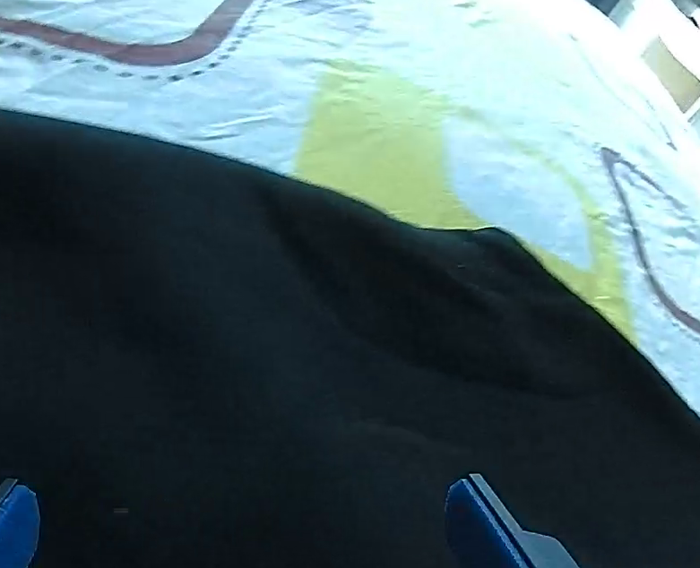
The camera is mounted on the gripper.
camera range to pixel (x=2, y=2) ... 8.9 inches.
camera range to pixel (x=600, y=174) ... 18.5 inches.
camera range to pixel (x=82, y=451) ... 4.7 inches.
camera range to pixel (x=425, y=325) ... 8.0 inches.
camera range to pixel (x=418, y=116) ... 13.3 inches.
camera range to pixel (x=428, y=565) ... 5.6 inches.
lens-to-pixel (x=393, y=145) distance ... 11.7 inches.
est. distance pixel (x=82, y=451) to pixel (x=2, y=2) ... 9.9 inches.
